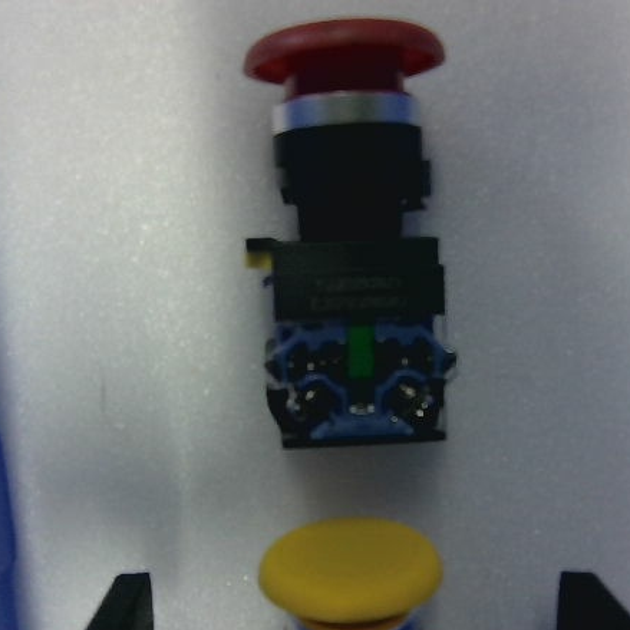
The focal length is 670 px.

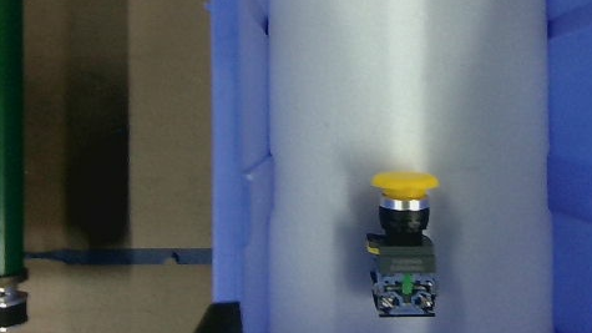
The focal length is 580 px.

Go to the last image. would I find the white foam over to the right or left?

right

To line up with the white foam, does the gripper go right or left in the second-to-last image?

left

